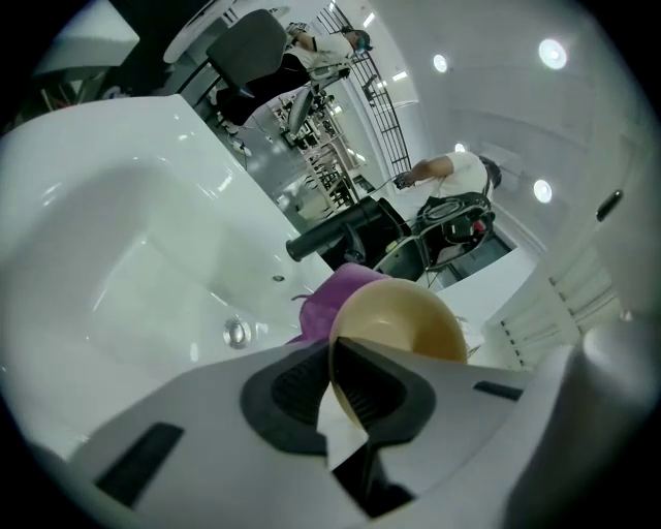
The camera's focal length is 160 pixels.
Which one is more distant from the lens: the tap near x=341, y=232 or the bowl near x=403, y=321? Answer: the tap
